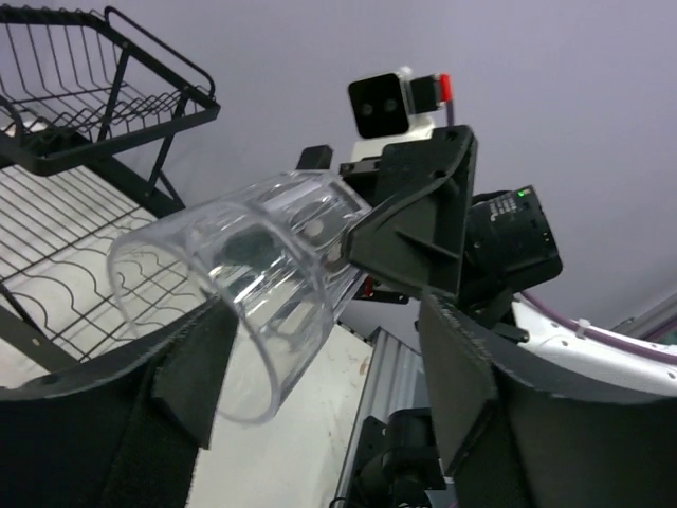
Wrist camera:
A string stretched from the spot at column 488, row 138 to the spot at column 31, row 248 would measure twenty-five inches.
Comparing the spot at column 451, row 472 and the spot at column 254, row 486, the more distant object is the spot at column 254, row 486.
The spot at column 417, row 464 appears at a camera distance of eighteen inches.
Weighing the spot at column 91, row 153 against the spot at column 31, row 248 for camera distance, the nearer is the spot at column 91, row 153.
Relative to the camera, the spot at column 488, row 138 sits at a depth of twenty-three inches.
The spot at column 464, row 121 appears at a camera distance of twenty-three inches.
